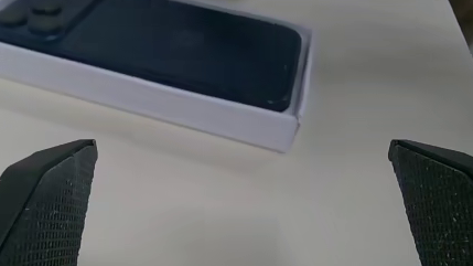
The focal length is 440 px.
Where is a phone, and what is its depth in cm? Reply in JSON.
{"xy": [75, 28], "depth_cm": 21.6}
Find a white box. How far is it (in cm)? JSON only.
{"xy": [261, 127], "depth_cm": 19.2}
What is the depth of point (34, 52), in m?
0.201
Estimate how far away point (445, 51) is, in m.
0.298
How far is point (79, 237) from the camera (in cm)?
9.1
